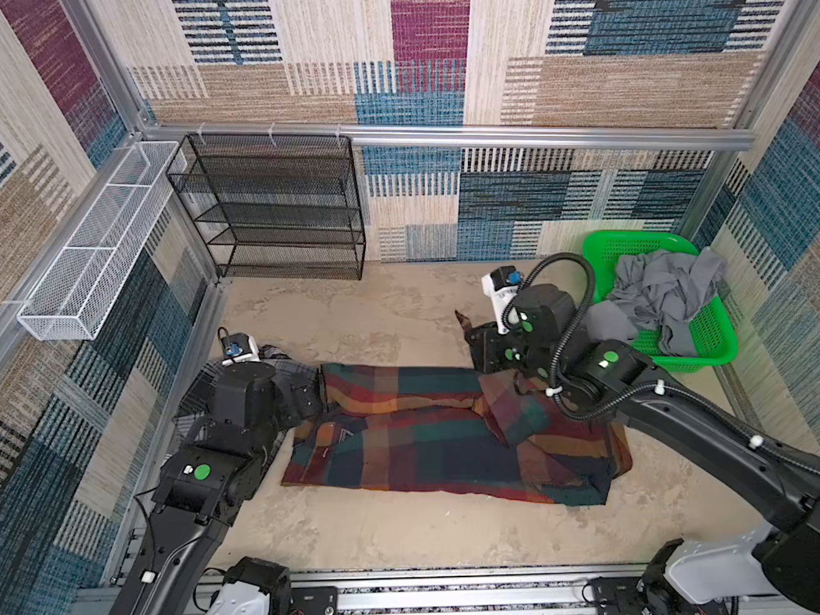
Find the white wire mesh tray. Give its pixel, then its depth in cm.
(76, 297), 71.7 cm
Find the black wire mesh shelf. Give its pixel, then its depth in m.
(267, 206), 1.130 m
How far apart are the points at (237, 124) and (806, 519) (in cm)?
103.7
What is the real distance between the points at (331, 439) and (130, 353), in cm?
42.4
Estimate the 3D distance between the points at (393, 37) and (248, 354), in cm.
60.4
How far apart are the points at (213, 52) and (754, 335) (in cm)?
117.1
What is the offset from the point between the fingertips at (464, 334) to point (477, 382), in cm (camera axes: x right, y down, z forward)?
1.9, 7.6, -0.9
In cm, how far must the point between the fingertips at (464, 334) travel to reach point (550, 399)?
23.5
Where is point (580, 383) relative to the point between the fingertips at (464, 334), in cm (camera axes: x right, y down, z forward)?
11.2, 4.4, -22.9
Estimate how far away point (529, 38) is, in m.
0.85
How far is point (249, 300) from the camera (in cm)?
117.4
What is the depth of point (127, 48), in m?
0.85
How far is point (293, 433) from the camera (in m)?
0.94
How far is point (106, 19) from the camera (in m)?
0.81
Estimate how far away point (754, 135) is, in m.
0.96
